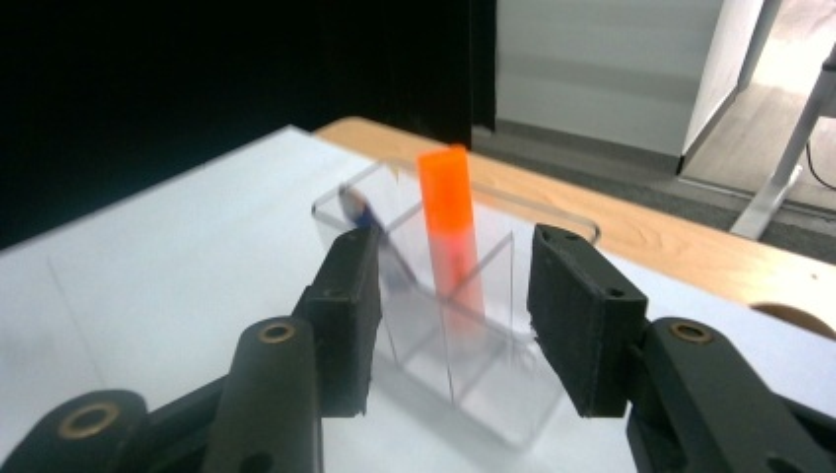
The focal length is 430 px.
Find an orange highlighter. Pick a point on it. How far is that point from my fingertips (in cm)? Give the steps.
Where the fingertips would meet: at (450, 269), depth ≈ 11.2 cm
Orange highlighter: at (442, 164), depth ≈ 20.0 cm
Ahead = object depth - fingertip depth = 20.0 - 11.2 = 8.8 cm
Right of the fingertips ≈ 0.3 cm
Down from the fingertips ≈ -4.2 cm
Straight-line distance = √(ahead² + right² + down²) = √(8.8² + 0.3² + (-4.2)²) = 9.8 cm
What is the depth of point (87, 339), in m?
0.30
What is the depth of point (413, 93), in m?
1.42
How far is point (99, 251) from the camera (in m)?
0.39
